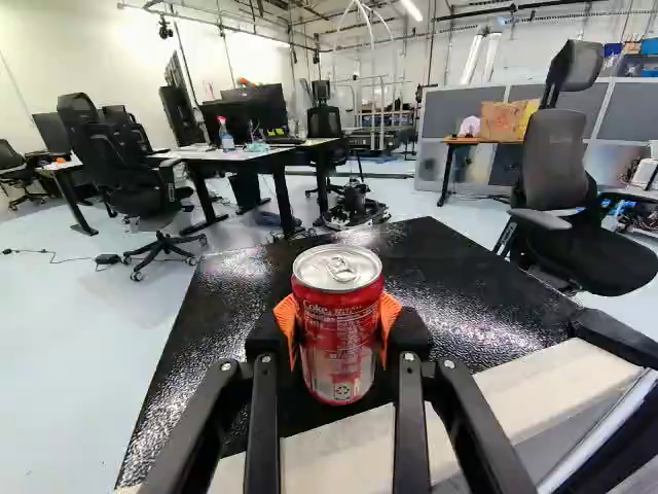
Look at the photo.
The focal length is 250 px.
Along the camera's optical axis, how much farther is the spot at [501, 135] than the spot at [416, 437] (cm)? A rough figure will do. Write numbers in words.
=> two hundred nineteen centimetres
How long would a straight line from the spot at [416, 437] to the red drink can at [337, 359] be (cm)? A rough figure will do. Write numbers in words.
=> seven centimetres
Can you tell me whether the small fridge at [452, 300] or the red drink can at [337, 359] is closer to the camera?
=> the red drink can
Camera-to-spot at [113, 56] range (cm)? A rough figure will do. Write numbers in words.
=> four hundred six centimetres
